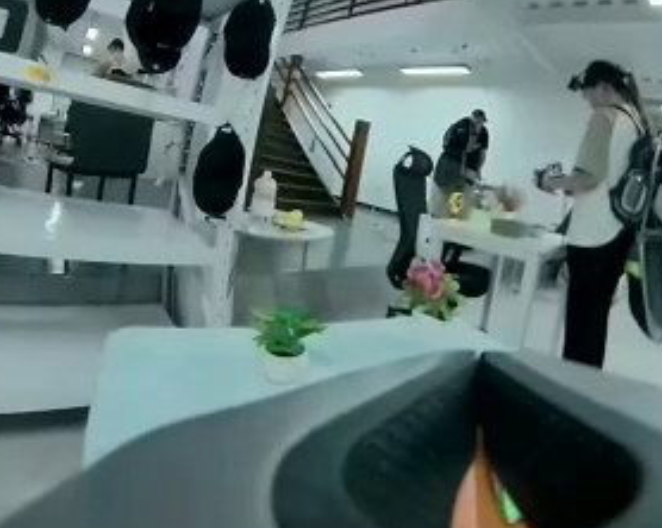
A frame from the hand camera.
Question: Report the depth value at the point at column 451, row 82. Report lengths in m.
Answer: 4.366 metres

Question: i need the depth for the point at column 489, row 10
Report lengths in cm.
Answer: 240.6 centimetres

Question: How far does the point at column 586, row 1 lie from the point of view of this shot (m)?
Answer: 2.004 metres

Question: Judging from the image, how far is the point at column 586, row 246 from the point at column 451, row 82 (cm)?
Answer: 407.2 centimetres

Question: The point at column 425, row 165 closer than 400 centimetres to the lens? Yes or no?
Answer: yes

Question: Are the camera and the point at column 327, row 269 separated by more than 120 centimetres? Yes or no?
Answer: yes

